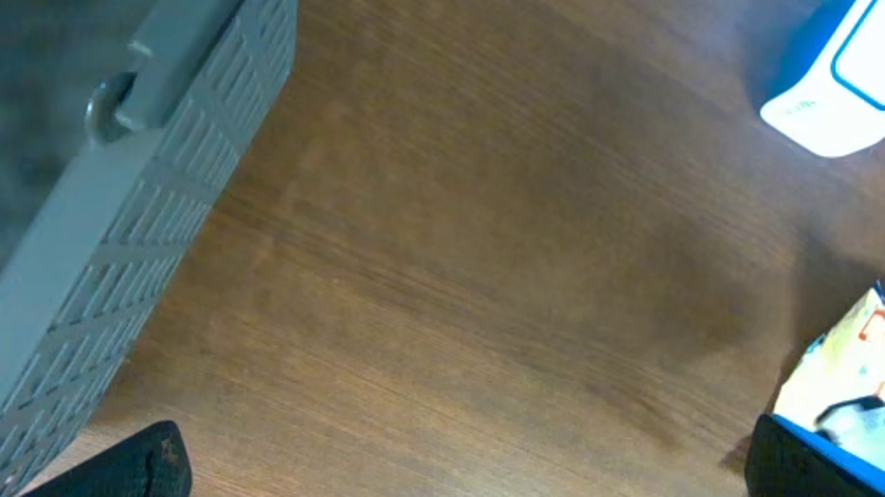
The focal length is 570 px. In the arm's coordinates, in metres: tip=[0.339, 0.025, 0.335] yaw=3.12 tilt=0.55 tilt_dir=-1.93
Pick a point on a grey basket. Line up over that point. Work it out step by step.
Grey basket: at (20, 346)
Where the gripper would land: (377, 318)
Error right in the picture ≈ -0.104 m
Error up in the picture ≈ 0.011 m (measured in the arm's xy plane; from this camera angle, the point appears below the landing spot)
Picture right, in the arm's axes = (cos(yaw), sin(yaw)) = (cos(3.12), sin(3.12)) = (-1.000, 0.022)
Picture up, in the arm's axes = (-sin(yaw), cos(yaw)) = (-0.022, -1.000)
Move = error right · picture right + error up · picture up = -0.104 · (-1.000, 0.022) + 0.011 · (-0.022, -1.000) = (0.104, -0.013) m
New position = tip + move = (0.339, 0.025) + (0.104, -0.013) = (0.443, 0.012) m
Length of the move = √(0.104² + (-0.013)²) = 0.105 m
Lined up before the move (within 0.02 m)? 0.105 ≥ 0.02, so no
